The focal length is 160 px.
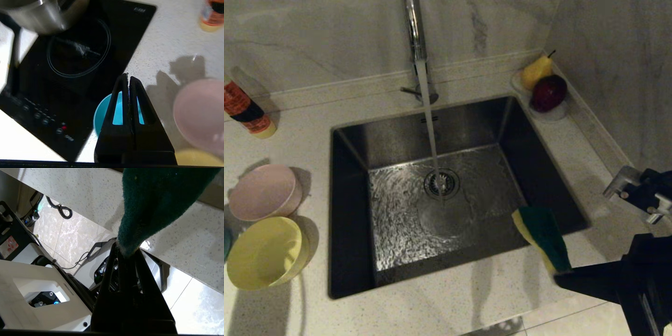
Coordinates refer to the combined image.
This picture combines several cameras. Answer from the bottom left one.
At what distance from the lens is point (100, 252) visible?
1.038 metres

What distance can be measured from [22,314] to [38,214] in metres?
1.584

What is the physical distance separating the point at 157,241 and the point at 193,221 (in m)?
0.061

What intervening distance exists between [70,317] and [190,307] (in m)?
1.041

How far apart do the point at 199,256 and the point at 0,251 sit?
1.712 feet

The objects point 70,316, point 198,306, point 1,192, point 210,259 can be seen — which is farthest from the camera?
point 1,192

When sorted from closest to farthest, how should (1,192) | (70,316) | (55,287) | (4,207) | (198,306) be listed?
(70,316) → (55,287) → (4,207) → (198,306) → (1,192)

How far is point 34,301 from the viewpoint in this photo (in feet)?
1.426

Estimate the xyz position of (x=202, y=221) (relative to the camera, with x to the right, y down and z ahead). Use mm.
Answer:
(128, -43, 222)

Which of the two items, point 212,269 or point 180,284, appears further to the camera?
point 180,284

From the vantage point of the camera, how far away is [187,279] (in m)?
1.085

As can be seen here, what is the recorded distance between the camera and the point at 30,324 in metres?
0.204

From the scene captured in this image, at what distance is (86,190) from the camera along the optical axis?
316mm

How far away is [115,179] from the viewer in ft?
0.908

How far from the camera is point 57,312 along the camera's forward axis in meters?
0.275

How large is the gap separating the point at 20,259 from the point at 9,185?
142.7cm

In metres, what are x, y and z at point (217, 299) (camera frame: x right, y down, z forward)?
(0.682, 0.308, 1.014)

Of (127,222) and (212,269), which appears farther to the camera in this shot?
(212,269)

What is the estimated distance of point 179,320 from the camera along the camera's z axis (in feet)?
3.690

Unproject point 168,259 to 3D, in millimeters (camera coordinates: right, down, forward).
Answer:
(92, 12, 255)

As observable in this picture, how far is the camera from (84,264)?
1.094 m

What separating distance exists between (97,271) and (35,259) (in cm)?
64.5

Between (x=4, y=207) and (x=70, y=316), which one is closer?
(x=70, y=316)
